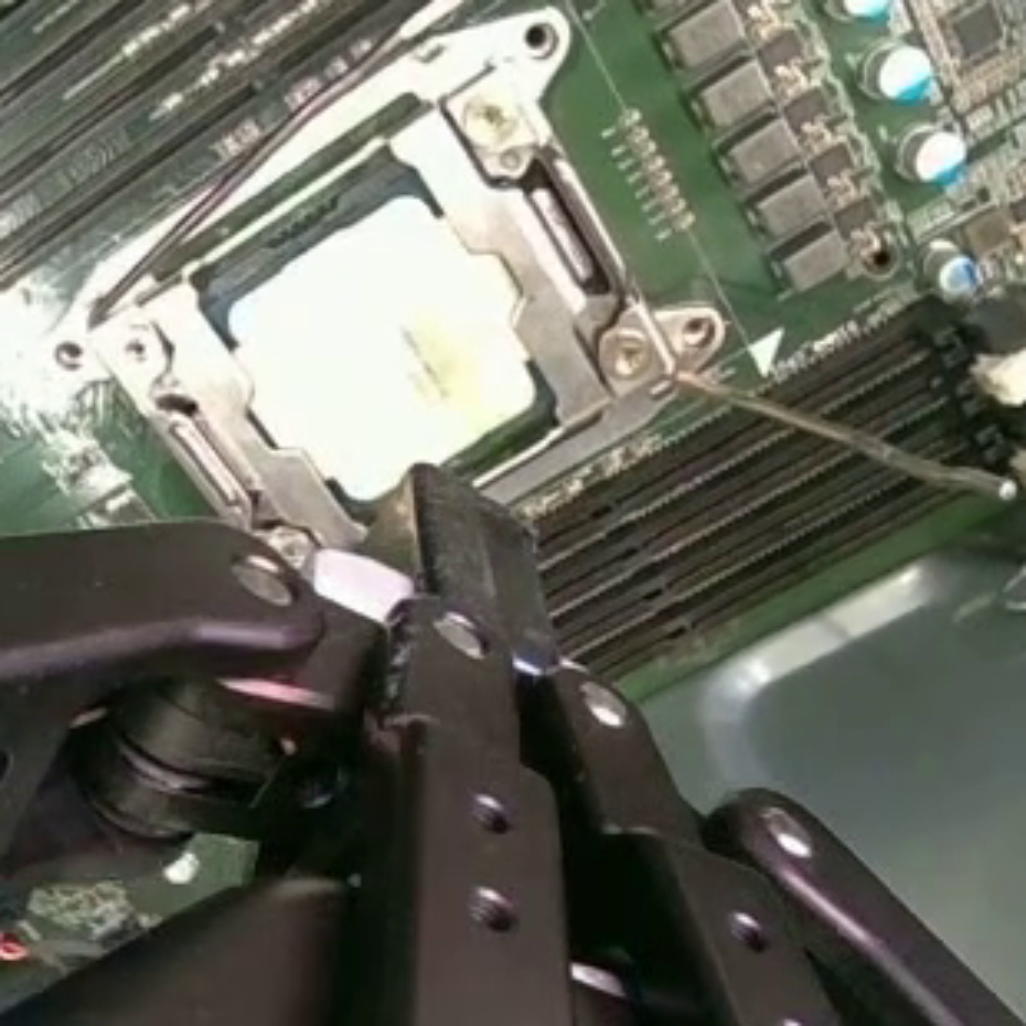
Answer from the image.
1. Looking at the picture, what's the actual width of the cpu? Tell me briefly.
Best guess: 4.9 cm.
